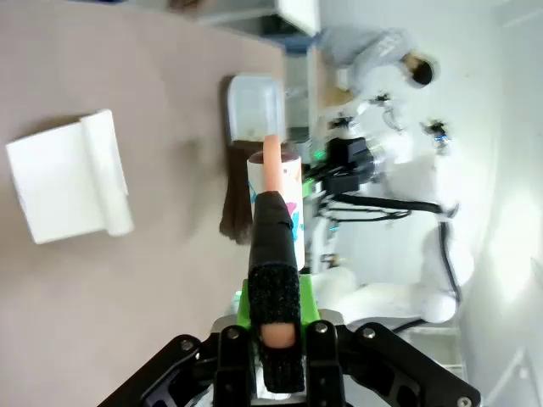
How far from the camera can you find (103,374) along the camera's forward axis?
323 millimetres

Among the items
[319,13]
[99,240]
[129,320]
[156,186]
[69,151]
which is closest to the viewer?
[69,151]

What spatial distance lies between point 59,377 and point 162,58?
0.450m

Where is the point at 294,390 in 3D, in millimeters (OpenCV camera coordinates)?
(7, 67, 107)

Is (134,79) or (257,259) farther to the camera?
(134,79)

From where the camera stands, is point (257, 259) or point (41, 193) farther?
point (41, 193)

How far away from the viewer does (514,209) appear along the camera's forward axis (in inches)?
99.62

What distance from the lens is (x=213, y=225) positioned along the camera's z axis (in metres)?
0.602

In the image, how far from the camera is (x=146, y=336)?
1.365ft

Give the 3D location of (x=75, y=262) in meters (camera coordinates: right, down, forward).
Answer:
(-0.228, 0.048, 0.291)

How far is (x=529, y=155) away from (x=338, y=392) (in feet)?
10.855

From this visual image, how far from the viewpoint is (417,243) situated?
3.858 meters

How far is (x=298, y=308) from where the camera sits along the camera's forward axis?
0.344ft

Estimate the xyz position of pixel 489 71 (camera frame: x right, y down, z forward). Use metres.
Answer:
(2.529, -1.766, 2.740)

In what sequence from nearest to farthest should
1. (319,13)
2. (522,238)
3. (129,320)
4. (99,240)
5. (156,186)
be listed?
1. (99,240)
2. (129,320)
3. (156,186)
4. (522,238)
5. (319,13)

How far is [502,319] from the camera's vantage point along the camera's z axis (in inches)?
96.30

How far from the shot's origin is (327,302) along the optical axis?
3.118ft

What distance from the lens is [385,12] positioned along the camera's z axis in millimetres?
2964

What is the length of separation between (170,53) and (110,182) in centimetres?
28.5

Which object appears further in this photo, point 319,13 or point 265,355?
point 319,13

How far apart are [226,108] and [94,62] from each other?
0.342m

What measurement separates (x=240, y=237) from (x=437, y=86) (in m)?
3.527

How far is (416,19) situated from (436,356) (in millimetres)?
4119
